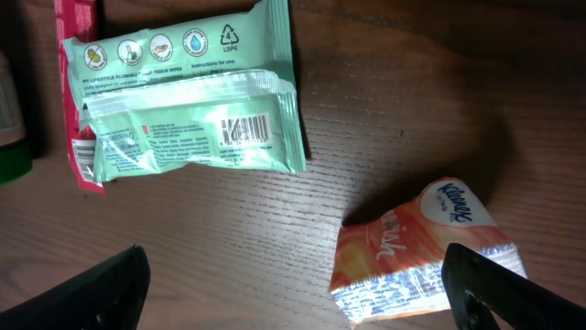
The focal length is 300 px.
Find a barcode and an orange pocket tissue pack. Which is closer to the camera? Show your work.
Barcode: at (244, 129), depth ≈ 15.2 cm
Orange pocket tissue pack: at (385, 284), depth ≈ 11.8 cm
Depths: 11.8 < 15.2
Answer: orange pocket tissue pack
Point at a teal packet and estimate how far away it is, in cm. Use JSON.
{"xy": [218, 119], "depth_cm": 15.2}
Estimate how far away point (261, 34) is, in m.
0.140
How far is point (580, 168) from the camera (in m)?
0.133
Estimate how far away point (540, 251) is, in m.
0.148
